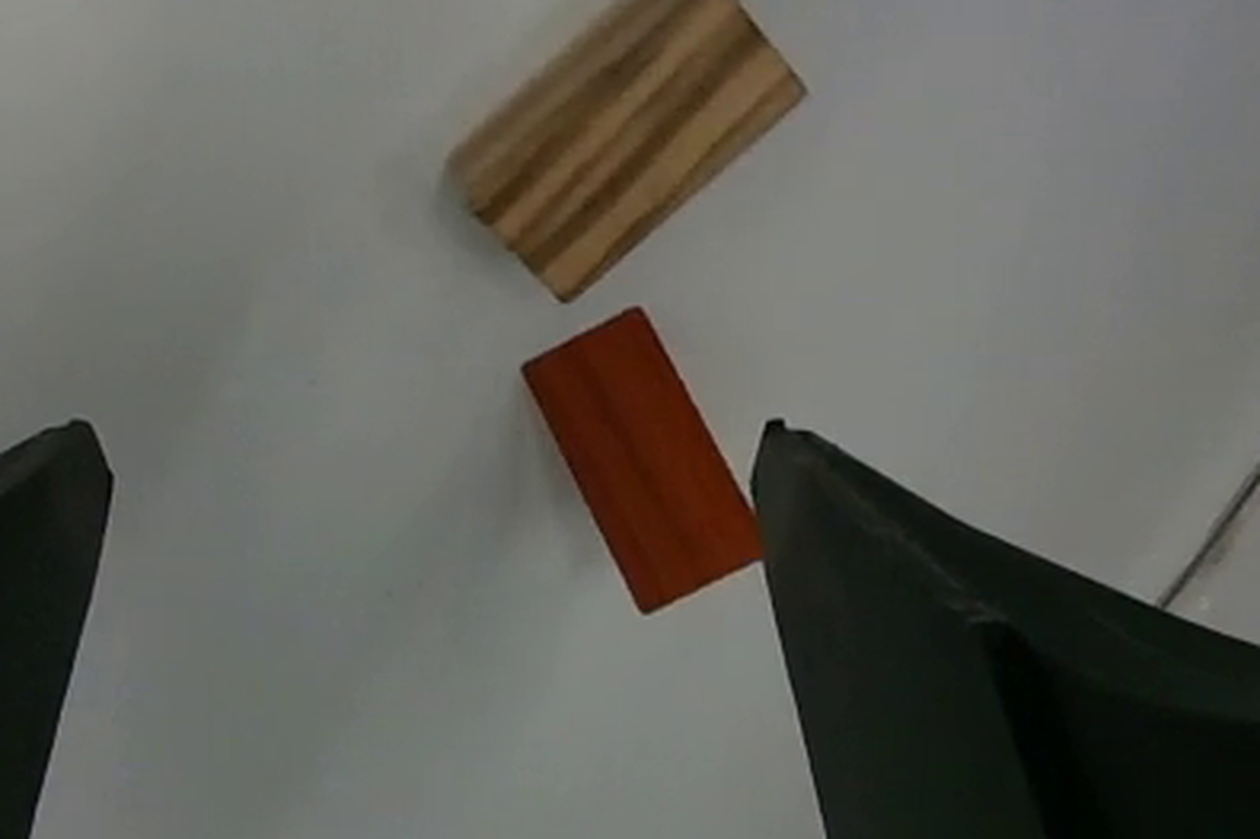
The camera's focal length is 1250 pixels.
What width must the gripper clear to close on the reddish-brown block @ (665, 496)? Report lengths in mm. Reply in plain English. The reddish-brown block @ (665, 496) has a width of 29 mm.
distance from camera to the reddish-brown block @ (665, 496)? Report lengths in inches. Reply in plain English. The camera is separated from the reddish-brown block @ (665, 496) by 10.1 in.
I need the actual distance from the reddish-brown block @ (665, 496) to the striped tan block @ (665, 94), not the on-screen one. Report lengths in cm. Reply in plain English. The estimated distance from the striped tan block @ (665, 94) to the reddish-brown block @ (665, 496) is 8.5 cm.
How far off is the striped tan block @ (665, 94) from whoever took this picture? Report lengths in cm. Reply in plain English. The striped tan block @ (665, 94) is at a depth of 22.2 cm.
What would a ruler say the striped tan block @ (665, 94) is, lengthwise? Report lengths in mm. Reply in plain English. Along its longest axis, the striped tan block @ (665, 94) measures 59 mm.
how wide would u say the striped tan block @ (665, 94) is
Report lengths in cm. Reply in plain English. The real-world width of the striped tan block @ (665, 94) is close to 3.7 cm.
